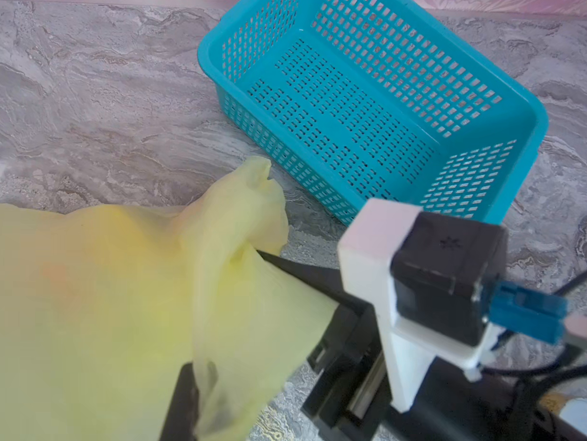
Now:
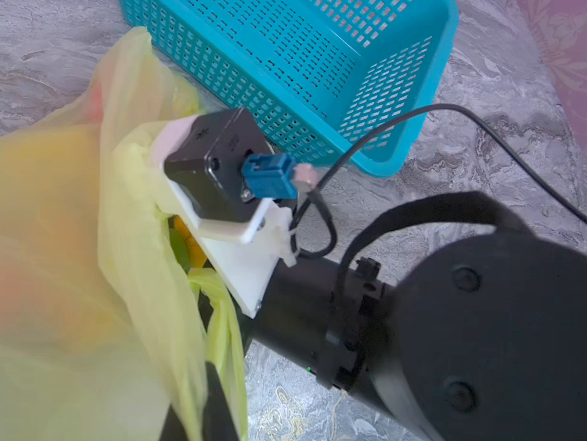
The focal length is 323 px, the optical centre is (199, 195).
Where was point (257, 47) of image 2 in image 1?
[335, 134]
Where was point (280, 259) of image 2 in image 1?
moved
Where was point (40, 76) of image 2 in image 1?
[153, 155]
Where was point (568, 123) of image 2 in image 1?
out of view
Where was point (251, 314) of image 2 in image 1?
moved
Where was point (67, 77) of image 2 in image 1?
[172, 156]
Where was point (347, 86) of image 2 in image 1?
[423, 173]
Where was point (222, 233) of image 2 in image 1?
moved
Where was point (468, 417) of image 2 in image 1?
moved
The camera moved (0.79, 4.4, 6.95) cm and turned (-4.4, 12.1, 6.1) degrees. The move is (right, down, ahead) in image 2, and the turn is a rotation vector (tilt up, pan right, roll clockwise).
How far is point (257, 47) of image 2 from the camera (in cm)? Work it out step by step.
In image 1: (335, 134)
Lens distortion: small, but non-square pixels can throw off triangulation
Depth by eye: about 41.0 cm
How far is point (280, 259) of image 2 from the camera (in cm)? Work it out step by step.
In image 1: it moved, so can't triangulate
Depth by eye: about 17.8 cm
